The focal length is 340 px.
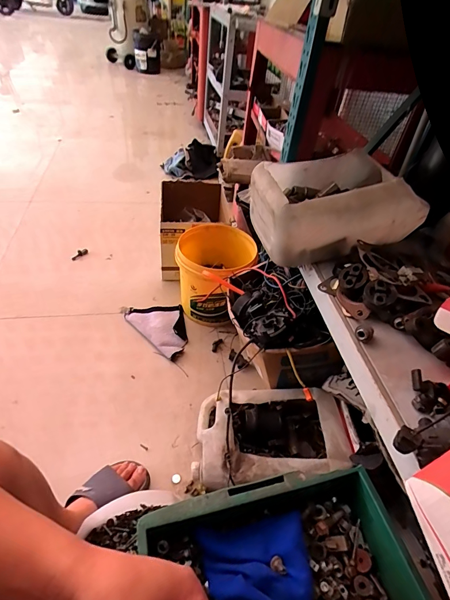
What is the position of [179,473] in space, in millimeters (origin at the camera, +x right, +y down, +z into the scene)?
(-108, 413, 822)

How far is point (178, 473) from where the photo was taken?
2.696 feet

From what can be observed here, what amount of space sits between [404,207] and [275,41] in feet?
2.094

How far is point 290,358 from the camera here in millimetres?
797

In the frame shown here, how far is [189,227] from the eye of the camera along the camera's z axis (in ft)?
3.749

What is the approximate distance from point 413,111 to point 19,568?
108.9 cm

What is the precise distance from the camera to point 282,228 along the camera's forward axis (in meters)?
0.653

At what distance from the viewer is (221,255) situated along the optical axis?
119.0cm

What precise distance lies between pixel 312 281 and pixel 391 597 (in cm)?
51.4

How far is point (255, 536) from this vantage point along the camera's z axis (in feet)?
1.725

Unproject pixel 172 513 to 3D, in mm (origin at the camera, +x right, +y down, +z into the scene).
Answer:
(-75, 308, 497)

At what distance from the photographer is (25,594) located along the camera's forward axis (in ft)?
0.857

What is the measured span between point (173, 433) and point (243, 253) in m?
0.616

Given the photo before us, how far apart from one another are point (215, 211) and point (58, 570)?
135.6 centimetres

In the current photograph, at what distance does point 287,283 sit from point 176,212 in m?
0.727

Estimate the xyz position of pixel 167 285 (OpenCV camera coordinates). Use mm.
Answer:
(-211, -54, 1272)

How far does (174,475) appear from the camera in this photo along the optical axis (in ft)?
2.646

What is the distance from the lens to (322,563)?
52.1cm

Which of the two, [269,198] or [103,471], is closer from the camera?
[269,198]

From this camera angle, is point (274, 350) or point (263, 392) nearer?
point (274, 350)

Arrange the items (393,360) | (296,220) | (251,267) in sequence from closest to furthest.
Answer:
(393,360), (296,220), (251,267)

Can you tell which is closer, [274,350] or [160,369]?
[274,350]

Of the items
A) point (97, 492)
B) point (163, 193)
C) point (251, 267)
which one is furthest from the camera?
point (163, 193)
